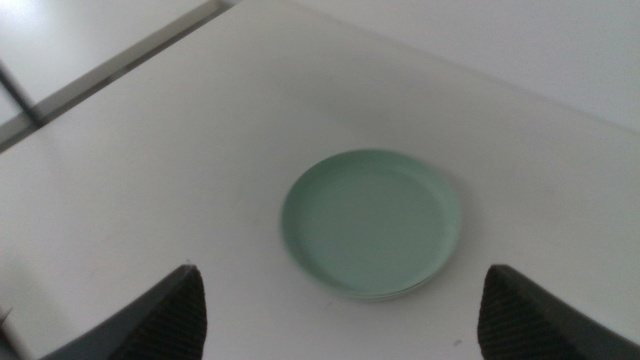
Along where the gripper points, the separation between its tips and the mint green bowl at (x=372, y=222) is 34.4 cm.
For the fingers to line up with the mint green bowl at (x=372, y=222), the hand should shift 5.1 cm right.
